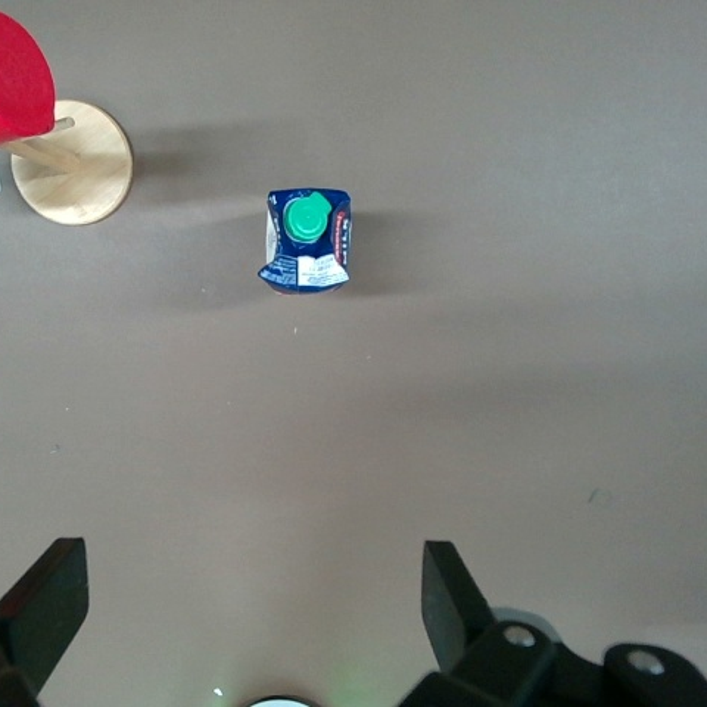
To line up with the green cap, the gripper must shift right.
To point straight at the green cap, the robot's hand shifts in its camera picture up.
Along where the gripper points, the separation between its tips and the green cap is 26.7 centimeters.
